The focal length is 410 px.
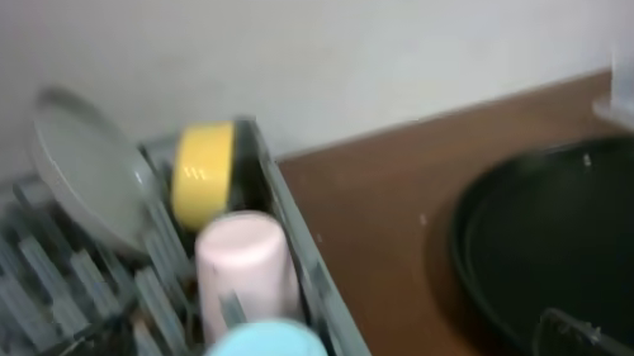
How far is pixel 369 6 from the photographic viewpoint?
57.5 cm

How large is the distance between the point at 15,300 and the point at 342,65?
0.47 meters

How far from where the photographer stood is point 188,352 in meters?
0.30

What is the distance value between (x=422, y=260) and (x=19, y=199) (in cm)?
45.0

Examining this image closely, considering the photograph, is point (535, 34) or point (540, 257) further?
point (535, 34)

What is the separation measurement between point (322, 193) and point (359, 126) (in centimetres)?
17.4

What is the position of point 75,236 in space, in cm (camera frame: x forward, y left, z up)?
(42.2, 24.1, -5.9)

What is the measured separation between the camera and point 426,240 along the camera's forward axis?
15.47 inches

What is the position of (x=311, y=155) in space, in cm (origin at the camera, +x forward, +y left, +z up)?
(62.3, 0.7, 3.4)

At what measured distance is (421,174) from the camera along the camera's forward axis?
50.5cm

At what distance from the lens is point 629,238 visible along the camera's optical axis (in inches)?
13.00

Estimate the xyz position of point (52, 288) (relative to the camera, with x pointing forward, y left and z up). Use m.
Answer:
(0.369, 0.231, -0.097)

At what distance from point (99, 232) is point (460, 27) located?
55.1 centimetres

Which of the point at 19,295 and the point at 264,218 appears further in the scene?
the point at 19,295

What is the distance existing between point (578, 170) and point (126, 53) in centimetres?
56.0

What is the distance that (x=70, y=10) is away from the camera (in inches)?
20.01

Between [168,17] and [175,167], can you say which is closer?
[175,167]

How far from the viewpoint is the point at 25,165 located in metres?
0.57

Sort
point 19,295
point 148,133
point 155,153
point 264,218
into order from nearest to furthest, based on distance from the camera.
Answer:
point 264,218 < point 19,295 < point 155,153 < point 148,133

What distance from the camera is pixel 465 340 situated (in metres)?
0.28

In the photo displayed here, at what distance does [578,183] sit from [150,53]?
0.53 m

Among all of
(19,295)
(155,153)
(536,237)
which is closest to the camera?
(19,295)

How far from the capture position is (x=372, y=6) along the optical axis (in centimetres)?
57.5
